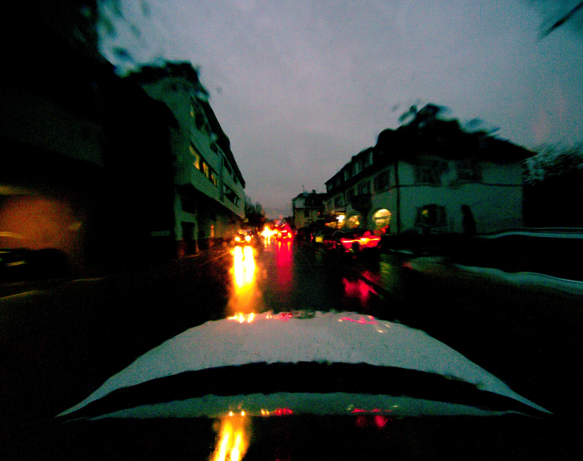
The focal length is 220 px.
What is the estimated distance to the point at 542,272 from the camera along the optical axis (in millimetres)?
2177

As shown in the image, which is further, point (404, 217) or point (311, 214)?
point (311, 214)

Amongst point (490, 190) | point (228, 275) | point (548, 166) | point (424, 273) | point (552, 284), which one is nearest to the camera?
point (552, 284)

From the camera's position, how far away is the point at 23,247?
26.6 feet

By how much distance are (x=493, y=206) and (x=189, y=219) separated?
24855 millimetres

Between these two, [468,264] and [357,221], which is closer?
[468,264]

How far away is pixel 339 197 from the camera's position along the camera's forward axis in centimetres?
3204

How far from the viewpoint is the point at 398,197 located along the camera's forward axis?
18.0 metres

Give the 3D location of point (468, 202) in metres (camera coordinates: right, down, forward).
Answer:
(14.80, -2.23, 18.65)

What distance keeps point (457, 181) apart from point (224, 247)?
21.3 meters

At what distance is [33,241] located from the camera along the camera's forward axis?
8091 millimetres

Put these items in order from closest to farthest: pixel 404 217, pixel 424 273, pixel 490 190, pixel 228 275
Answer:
pixel 424 273, pixel 228 275, pixel 404 217, pixel 490 190

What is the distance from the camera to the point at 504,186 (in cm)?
1928

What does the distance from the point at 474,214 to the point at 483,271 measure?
20969 millimetres

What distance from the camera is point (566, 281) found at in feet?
6.47

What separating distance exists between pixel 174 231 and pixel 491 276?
45.1ft

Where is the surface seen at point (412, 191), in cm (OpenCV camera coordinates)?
(959, -306, 1794)

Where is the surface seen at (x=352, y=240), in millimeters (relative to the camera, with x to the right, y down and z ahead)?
(2553, 479, 9805)

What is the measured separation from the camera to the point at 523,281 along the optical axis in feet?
7.53

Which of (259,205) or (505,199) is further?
(259,205)

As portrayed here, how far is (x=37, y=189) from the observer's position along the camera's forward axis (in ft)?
23.8

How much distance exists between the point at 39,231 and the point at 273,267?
8742 mm

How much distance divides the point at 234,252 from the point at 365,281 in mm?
19420
